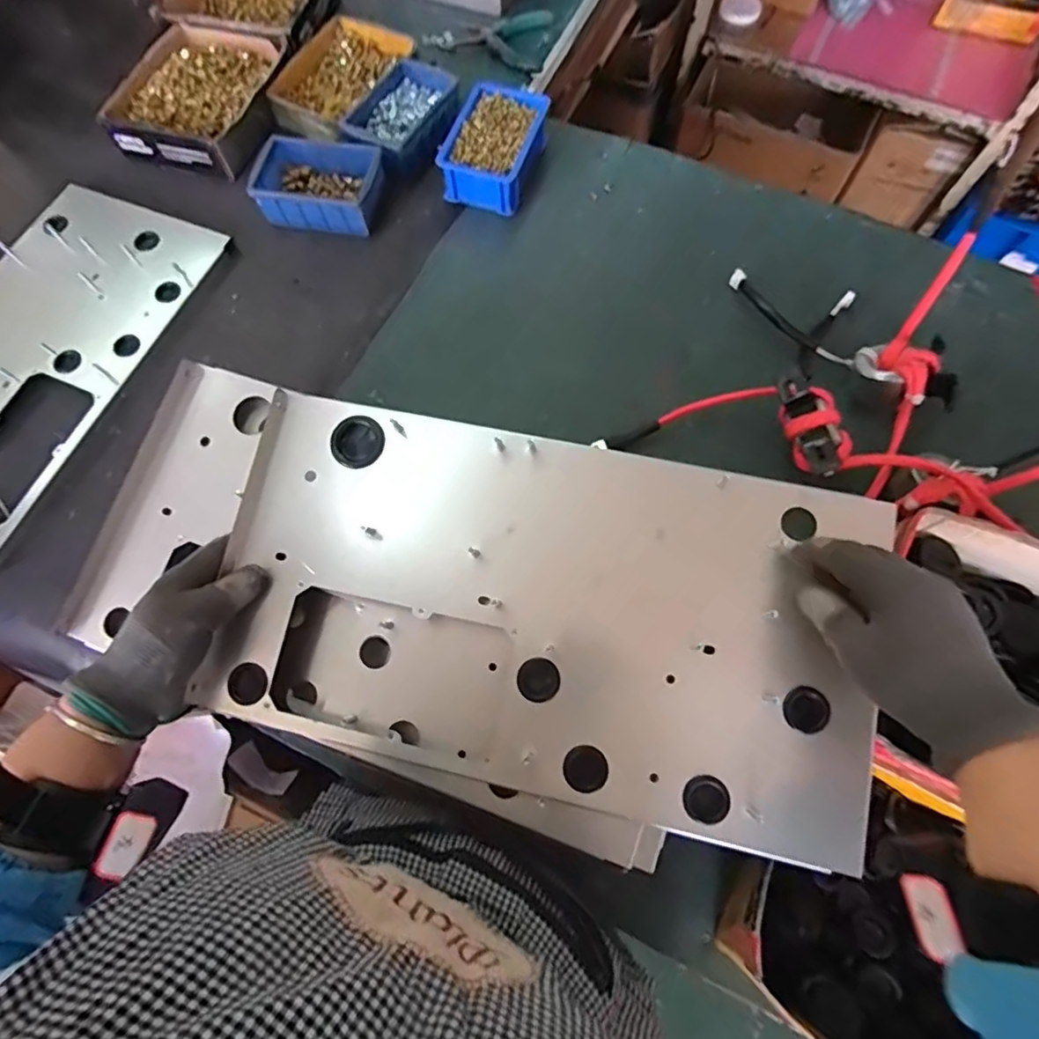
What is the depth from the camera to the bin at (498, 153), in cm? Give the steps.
Edges: (516, 87), (466, 206)
Real size across the line of sight ≈ 15.9 cm
Size in pixels = √((516 − 466)² + (206 − 87)²) = 129 px
Focal length ≈ 580 px
Depth = focal length × real size / size in pixels = 580 × 15.9 / 129 = 71.5 cm
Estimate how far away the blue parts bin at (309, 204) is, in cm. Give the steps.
Edges: (248, 176), (382, 193)
Real size across the line of sight ≈ 16.3 cm
Size in pixels = √((382 − 248)² + (193 − 176)²) = 135 px
Depth = focal length × real size / size in pixels = 580 × 16.3 / 135 = 70.0 cm
